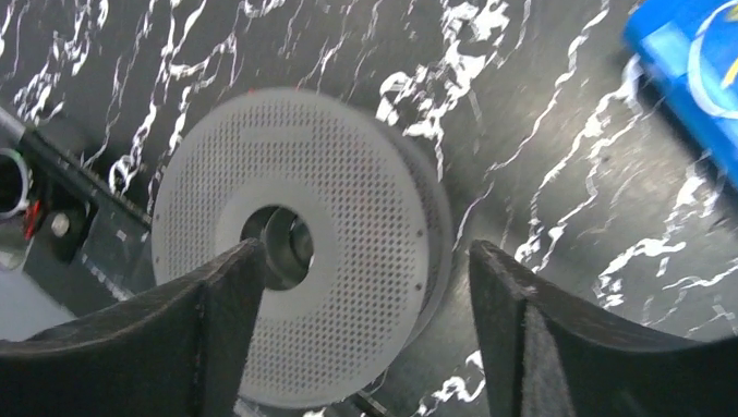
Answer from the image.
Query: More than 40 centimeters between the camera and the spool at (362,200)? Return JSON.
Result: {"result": false}
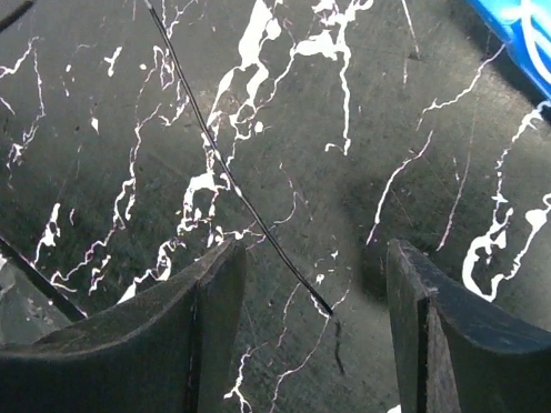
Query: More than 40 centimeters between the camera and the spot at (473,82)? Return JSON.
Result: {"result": false}
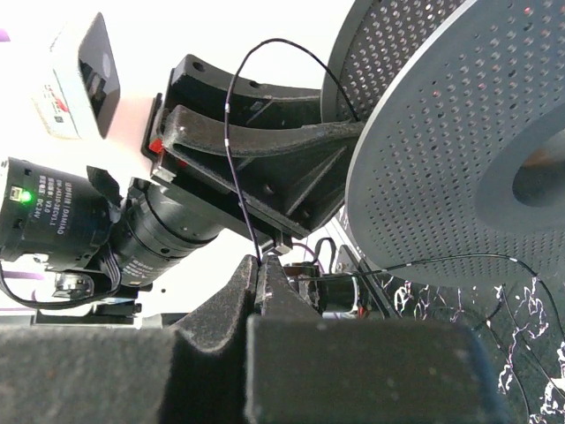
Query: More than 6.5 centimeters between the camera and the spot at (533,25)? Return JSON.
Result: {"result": true}
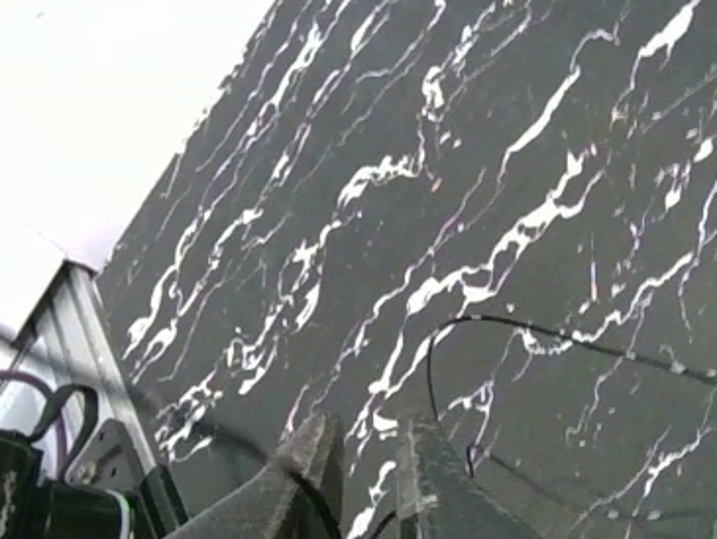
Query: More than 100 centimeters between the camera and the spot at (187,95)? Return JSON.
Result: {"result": false}
